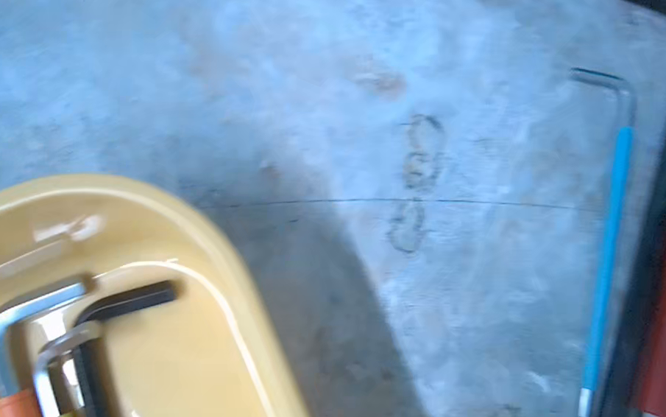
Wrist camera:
distance from camera to pixel (x=109, y=204) in centimeters? Round it. Just the number.

16

How far is pixel (x=397, y=159) from where the picture was taken in centimeters? Round it. Just the number.

21

Quick one: depth of pixel (x=624, y=5) in centimeters? Round it. Just the number.

23

how far away is pixel (x=109, y=204) from pixel (x=628, y=129)
[centimeters] Round it. Just the number.

21

Give the 3D distance separating pixel (x=397, y=159) and pixel (x=335, y=296). [centimeters] Round it. Just the number.

6

Where along the depth axis is pixel (x=628, y=129), counting from the camera in centimeters? Round it. Just the number.

22

Please estimate how far pixel (x=624, y=5) lies from pixel (x=536, y=261). [centimeters] Round it. Just the number.

11

Looking at this photo, what's the depth of pixel (x=631, y=65) in centimeters? Round it. Just the number.

22

